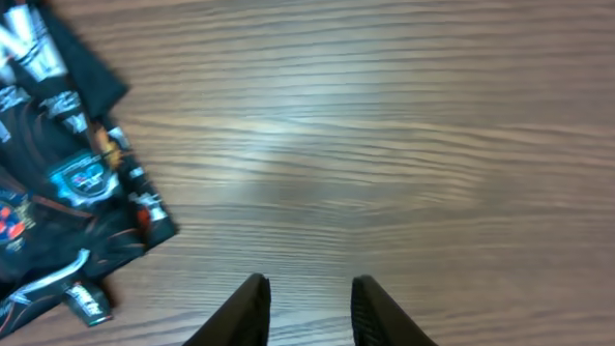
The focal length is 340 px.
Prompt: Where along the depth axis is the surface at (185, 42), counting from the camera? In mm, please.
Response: 272 mm.

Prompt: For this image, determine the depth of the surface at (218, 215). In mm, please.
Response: 282 mm.

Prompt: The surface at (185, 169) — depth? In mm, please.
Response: 278 mm.

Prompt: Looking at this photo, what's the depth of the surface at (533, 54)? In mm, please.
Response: 286 mm.

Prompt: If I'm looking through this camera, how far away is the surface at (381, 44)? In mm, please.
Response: 280 mm.

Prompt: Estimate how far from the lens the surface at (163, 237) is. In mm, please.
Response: 278 mm.

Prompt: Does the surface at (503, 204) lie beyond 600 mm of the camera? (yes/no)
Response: No.

